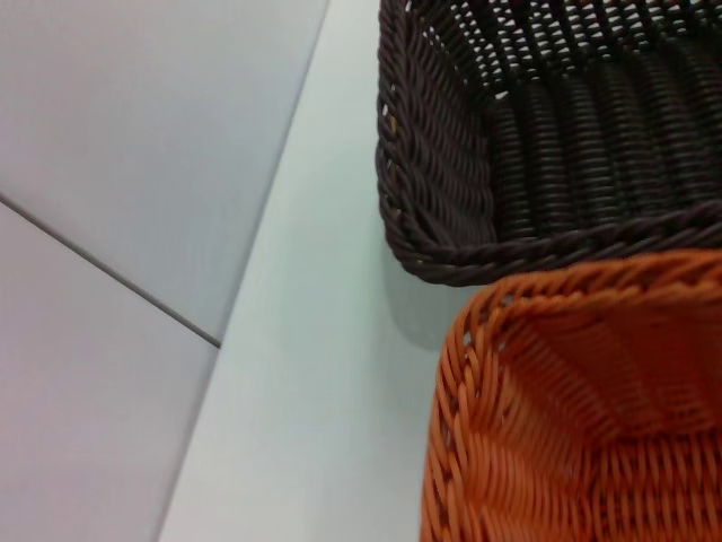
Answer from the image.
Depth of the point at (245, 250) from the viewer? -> Maybe 51.8 cm.
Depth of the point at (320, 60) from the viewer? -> Maybe 57.0 cm.
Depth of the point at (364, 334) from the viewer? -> Maybe 42.1 cm.
